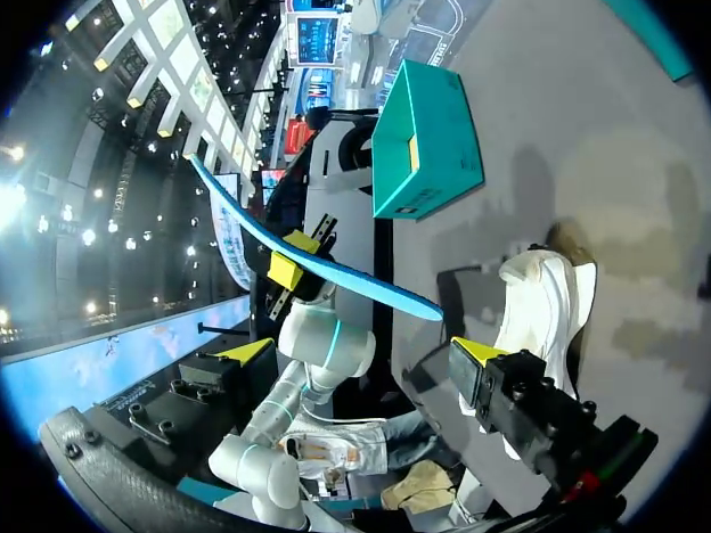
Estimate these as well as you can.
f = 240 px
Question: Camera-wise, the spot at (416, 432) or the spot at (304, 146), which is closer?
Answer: spot at (416, 432)

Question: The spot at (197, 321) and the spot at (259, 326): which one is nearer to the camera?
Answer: spot at (259, 326)

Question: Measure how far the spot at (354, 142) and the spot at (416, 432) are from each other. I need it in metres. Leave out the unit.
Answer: 2.96

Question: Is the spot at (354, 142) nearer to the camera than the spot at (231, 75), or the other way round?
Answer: spot at (354, 142)

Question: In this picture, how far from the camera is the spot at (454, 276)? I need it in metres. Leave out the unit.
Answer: 0.52

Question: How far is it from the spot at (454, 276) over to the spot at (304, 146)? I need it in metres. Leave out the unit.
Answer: 2.75

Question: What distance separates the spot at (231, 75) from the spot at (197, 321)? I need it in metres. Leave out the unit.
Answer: 8.01

